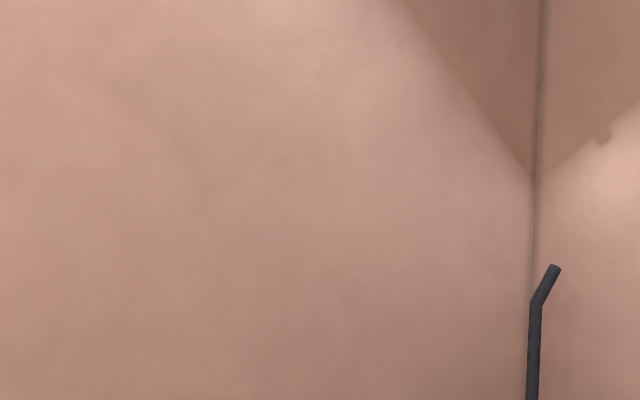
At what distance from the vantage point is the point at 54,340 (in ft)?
4.740

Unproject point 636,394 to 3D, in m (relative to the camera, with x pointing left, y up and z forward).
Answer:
(-0.965, -0.593, 1.771)

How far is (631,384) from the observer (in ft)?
5.869

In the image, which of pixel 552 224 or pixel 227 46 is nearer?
pixel 227 46

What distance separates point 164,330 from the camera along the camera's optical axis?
156.7 centimetres

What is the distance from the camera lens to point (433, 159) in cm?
199.6

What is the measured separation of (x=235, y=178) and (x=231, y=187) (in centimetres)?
2.9

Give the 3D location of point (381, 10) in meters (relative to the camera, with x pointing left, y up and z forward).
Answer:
(-0.203, 0.627, 1.922)

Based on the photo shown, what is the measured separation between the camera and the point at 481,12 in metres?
2.119

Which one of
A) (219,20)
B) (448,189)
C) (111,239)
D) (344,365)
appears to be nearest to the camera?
(111,239)

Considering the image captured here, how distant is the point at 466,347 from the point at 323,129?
3.010ft

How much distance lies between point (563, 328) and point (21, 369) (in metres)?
1.694

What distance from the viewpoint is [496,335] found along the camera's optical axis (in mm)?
2096

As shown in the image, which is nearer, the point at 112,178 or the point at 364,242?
the point at 112,178

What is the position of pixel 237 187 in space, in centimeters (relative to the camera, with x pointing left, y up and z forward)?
(23.8, 3.6, 167.4)

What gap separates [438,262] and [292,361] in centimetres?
61.3

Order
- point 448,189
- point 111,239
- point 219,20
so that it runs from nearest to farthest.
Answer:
point 111,239, point 219,20, point 448,189

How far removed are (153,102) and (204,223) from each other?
35.8 centimetres

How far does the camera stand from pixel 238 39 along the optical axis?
5.551 feet

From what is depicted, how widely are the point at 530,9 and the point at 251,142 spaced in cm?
127.3

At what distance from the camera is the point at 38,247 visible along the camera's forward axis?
143.6cm

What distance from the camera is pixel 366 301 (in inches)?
73.04

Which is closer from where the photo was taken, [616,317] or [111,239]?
[111,239]
